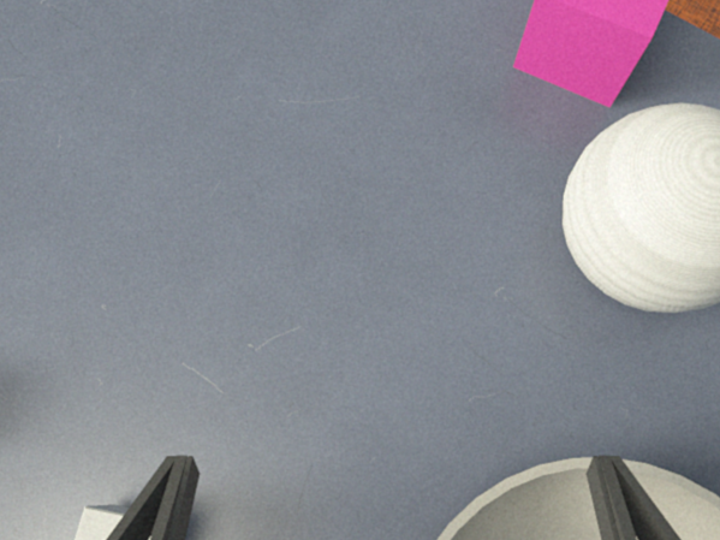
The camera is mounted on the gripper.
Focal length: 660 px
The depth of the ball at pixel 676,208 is 17.9 cm.
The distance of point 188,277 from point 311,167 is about 6.2 cm.
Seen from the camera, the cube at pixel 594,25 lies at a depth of 22.8 cm.
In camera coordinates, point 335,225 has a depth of 24.7 cm.
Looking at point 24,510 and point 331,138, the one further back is point 331,138.
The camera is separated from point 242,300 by 23.9 cm.
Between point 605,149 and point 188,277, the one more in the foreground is point 605,149.
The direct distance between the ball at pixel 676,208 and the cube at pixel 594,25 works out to 8.4 cm.
